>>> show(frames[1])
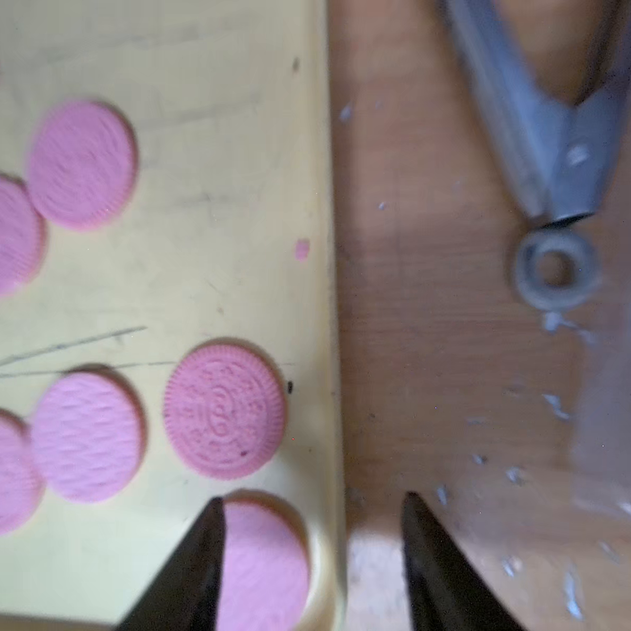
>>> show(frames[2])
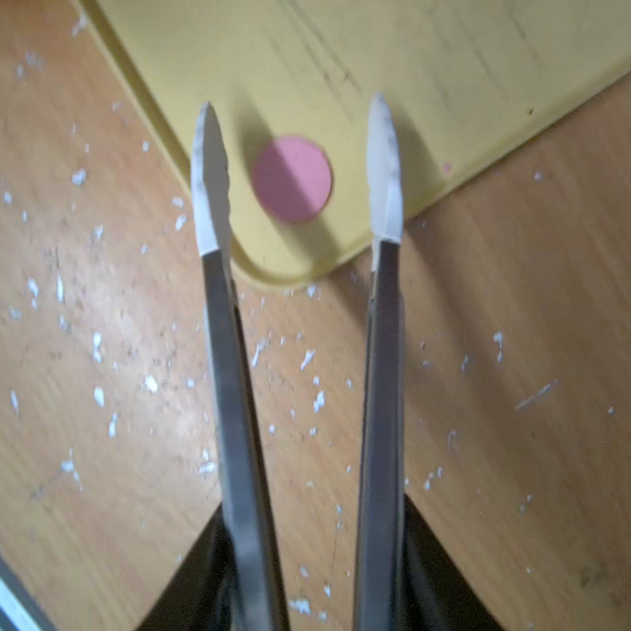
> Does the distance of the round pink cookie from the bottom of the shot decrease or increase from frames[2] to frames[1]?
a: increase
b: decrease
b
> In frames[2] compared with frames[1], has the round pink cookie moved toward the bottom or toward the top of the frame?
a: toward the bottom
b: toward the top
b
